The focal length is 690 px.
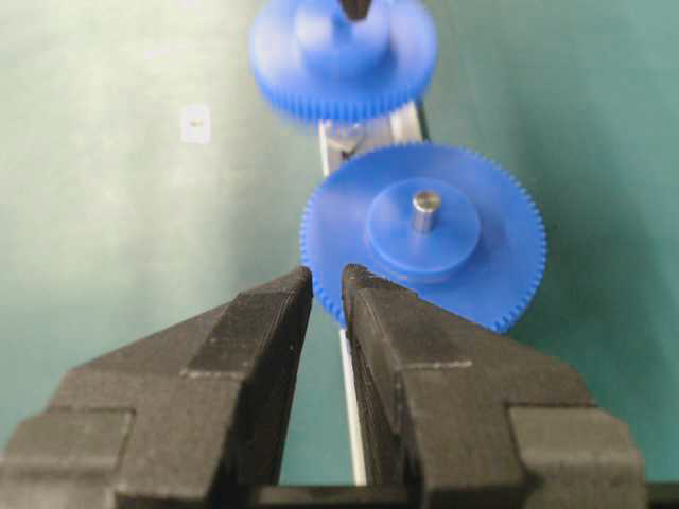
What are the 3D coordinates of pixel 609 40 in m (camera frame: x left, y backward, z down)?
(-0.179, -0.450, -0.146)

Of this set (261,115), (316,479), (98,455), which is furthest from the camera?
(261,115)

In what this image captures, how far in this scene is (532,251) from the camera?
0.31 meters

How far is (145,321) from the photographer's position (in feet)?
1.18

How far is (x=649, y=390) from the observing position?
1.080ft

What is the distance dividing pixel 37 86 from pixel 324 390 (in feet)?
0.94

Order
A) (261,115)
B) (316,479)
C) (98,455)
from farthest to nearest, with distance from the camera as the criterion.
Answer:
1. (261,115)
2. (316,479)
3. (98,455)

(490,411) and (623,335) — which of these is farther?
(623,335)

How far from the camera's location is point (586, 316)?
0.35 m

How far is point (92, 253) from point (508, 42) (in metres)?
0.29

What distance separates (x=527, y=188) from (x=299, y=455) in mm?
197

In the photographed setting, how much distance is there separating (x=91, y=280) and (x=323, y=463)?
0.533 feet

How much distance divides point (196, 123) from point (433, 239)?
196 mm

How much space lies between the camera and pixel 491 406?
7.7 centimetres

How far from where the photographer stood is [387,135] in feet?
1.35

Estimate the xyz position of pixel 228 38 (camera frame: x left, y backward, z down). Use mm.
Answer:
(72, -468, -153)

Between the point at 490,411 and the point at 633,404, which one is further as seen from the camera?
the point at 633,404

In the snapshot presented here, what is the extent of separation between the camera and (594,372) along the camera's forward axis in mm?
335

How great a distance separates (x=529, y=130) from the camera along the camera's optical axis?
415mm

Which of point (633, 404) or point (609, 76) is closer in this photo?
point (633, 404)

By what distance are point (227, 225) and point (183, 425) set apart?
32.0 centimetres

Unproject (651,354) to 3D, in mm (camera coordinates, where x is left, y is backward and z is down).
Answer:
(-156, -339, 44)

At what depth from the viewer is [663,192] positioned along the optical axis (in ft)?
1.27
